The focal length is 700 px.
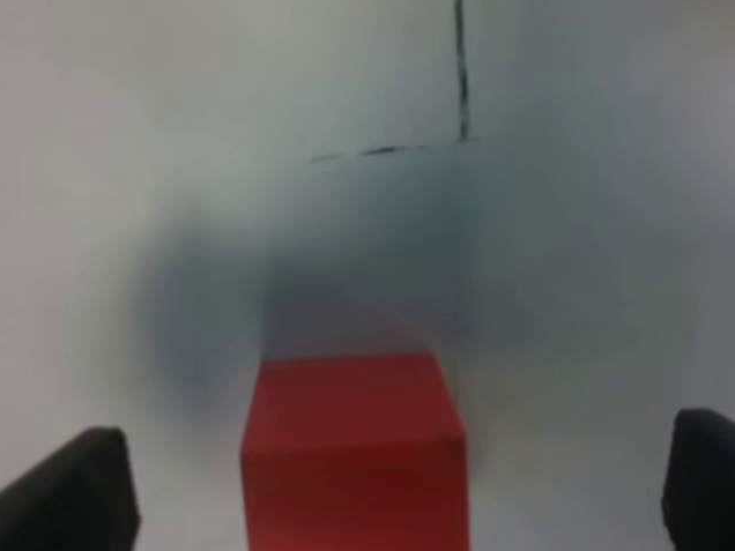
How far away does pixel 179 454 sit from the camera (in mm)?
164

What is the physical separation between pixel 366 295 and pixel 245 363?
0.032 m

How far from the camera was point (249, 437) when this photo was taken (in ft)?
0.427

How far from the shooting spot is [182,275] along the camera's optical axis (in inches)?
6.16

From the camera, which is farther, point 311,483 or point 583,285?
point 583,285

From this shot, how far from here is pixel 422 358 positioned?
162 mm

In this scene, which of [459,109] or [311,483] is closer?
[311,483]

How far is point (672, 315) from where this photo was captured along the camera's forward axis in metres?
0.165

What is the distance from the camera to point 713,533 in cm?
10.4

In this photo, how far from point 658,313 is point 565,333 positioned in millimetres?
22

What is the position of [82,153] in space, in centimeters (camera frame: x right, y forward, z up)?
(-6.0, 15.0, 2.6)

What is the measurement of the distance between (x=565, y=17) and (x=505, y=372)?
0.262 ft

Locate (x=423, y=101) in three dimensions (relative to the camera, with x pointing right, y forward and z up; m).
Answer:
(0.012, 0.153, 0.038)

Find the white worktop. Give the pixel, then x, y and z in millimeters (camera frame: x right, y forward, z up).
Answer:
(172, 171), at (-42, 152, 22)

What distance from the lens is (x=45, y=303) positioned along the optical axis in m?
0.156

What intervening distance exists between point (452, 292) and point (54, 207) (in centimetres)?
8.9

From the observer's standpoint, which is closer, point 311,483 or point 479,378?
point 311,483

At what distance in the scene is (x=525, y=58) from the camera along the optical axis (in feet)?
0.501
